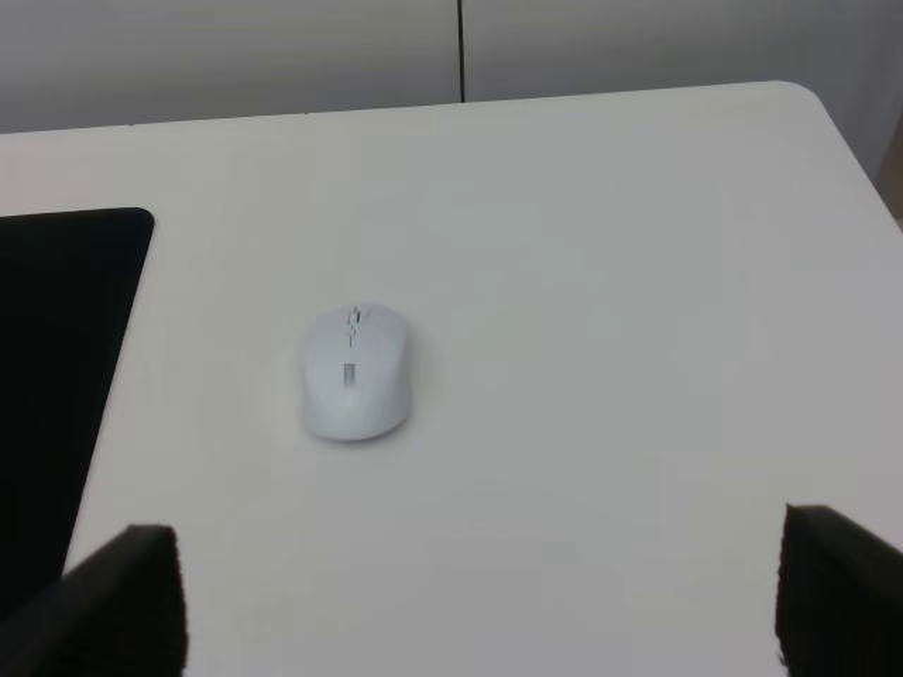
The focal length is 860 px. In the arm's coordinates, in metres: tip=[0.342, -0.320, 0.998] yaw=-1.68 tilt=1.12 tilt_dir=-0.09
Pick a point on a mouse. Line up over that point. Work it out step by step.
Mouse: at (354, 373)
Going straight down, the gripper lands: below the picture
Gap right in the picture ≈ -0.058 m
Gap up in the picture ≈ 0.240 m
Picture right, in the arm's axes = (cos(yaw), sin(yaw)) = (cos(-1.68), sin(-1.68)) = (-0.109, -0.994)
Picture up, in the arm's axes = (-sin(yaw), cos(yaw)) = (0.994, -0.109)
Move = gap right × picture right + gap up × picture up = -0.058 × (-0.109, -0.994) + 0.240 × (0.994, -0.109) = (0.245, 0.031) m
New position = tip + move = (0.342, -0.320) + (0.245, 0.031) = (0.587, -0.289) m
Length of the move = √(0.245² + 0.031²) = 0.247 m
Lined up before moving (within 0.02 m)? 0.247 ≥ 0.02, so no
